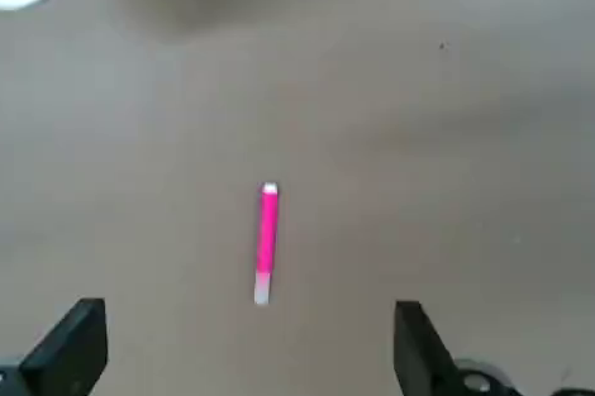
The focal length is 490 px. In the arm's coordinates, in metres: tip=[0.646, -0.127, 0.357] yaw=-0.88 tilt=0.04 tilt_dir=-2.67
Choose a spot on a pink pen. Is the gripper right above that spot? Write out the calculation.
Pink pen: pixel (270, 198)
Where the gripper would land: (280, 142)
Gap right in the picture ≈ -0.010 m
Gap up in the picture ≈ -0.057 m
Picture right, in the arm's axes = (cos(yaw), sin(yaw)) = (cos(-0.88), sin(-0.88)) = (0.637, -0.771)
Picture up, in the arm's axes = (-sin(yaw), cos(yaw)) = (0.771, 0.637)
Move = gap right × picture right + gap up × picture up = -0.010 × (0.637, -0.771) + (-0.057) × (0.771, 0.637) = (-0.050, -0.029) m
Target = tip + move = (0.646, -0.127) + (-0.050, -0.029) = (0.596, -0.156) m
Length of the move = √((-0.050)² + (-0.029)²) = 0.058 m
Lined up (within 0.02 m)? 0.058 ≥ 0.02, so no
